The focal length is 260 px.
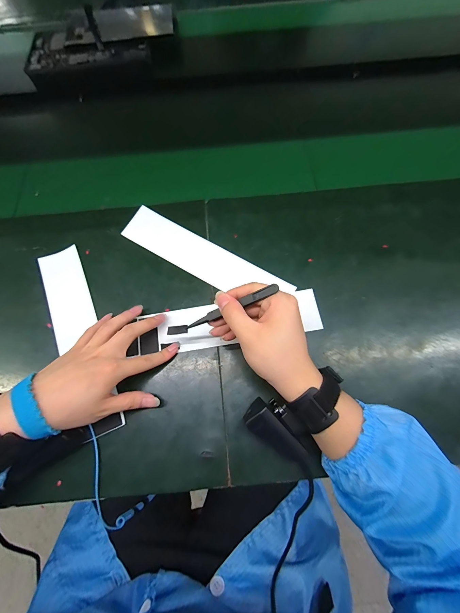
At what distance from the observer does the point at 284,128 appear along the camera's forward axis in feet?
1.751

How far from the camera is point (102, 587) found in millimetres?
348

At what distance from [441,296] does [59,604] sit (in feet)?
2.112

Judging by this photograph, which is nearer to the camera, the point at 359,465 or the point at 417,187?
the point at 359,465

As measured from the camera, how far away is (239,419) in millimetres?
298

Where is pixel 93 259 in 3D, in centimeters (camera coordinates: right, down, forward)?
(-20.2, -7.0, 37.9)

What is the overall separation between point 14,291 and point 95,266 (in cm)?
11.4

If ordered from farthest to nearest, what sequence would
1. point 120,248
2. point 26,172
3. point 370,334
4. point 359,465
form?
point 26,172
point 120,248
point 370,334
point 359,465

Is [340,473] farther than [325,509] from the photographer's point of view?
No

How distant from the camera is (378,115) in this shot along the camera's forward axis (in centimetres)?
52.1

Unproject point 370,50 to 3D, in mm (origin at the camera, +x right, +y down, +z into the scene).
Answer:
(333, -607, 607)

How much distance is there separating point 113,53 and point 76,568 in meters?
0.919

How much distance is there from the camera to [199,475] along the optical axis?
0.284 m

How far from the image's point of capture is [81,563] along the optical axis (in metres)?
0.366

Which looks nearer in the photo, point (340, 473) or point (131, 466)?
point (340, 473)

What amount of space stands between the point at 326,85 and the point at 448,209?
14.63 inches

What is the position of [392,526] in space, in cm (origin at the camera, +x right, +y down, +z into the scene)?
(13.9, 18.9, 22.0)

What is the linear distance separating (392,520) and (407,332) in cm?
20.5

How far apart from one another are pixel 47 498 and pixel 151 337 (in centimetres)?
20.3

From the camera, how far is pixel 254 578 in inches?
13.61

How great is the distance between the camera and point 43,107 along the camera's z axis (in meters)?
0.531

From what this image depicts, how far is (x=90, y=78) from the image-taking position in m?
0.529

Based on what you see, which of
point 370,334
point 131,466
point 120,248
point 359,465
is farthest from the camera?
point 120,248
